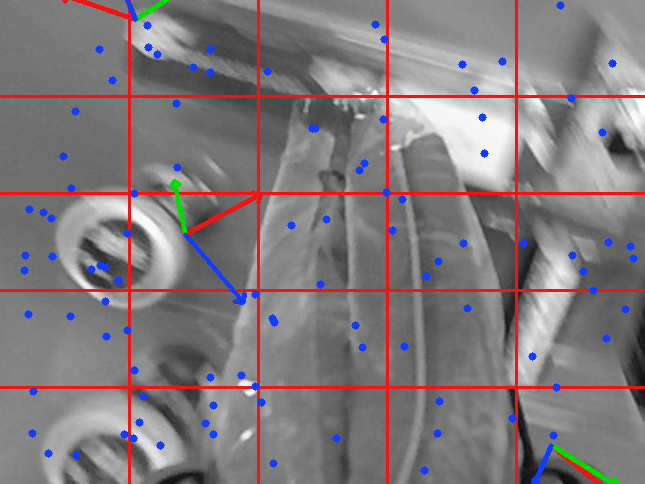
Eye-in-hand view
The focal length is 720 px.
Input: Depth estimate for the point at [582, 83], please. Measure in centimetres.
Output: around 46.8 cm
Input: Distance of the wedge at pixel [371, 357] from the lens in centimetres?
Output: around 12.0 cm
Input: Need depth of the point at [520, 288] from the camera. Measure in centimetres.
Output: around 38.7 cm
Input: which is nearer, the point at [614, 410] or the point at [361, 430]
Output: the point at [361, 430]
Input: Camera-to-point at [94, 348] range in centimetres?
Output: around 59.8 cm
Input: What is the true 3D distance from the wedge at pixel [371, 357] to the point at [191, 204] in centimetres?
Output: around 31.3 cm
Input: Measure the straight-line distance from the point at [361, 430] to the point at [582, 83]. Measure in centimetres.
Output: around 41.9 cm
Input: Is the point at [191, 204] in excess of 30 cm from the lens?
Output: yes
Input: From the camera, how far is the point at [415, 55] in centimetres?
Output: around 48.3 cm
